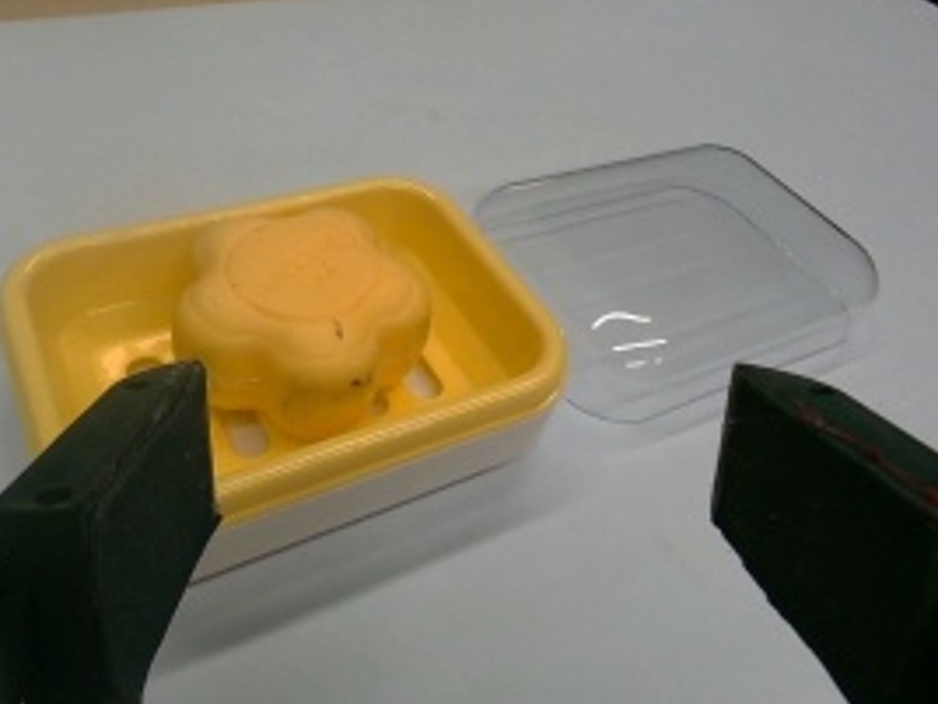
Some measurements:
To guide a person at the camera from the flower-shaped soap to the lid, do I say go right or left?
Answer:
Right.
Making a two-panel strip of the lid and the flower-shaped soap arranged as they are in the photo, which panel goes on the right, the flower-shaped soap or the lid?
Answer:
The lid.
